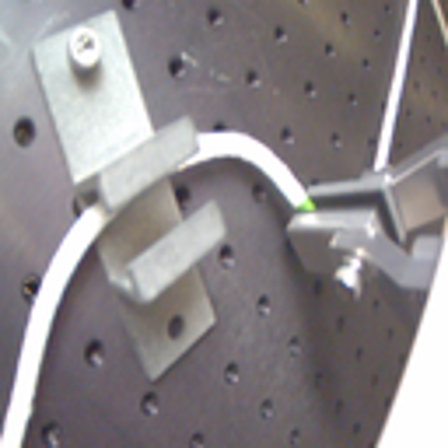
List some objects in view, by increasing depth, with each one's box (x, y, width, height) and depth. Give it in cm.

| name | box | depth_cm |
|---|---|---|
| silver screw | [70, 28, 32, 46] | 9.8 |
| metal bracket | [35, 14, 189, 364] | 10.6 |

